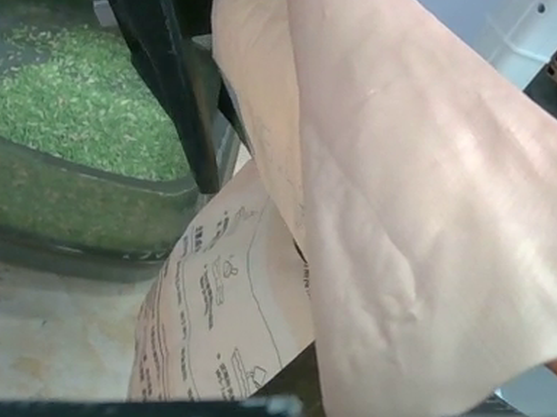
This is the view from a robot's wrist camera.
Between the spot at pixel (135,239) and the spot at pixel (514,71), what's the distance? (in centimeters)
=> 33.1
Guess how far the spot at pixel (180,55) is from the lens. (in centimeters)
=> 19.3
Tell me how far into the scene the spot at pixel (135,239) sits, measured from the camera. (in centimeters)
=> 47.3
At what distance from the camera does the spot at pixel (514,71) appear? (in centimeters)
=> 50.6
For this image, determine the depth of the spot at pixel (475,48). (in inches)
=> 20.9
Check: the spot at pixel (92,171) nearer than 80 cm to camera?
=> Yes.
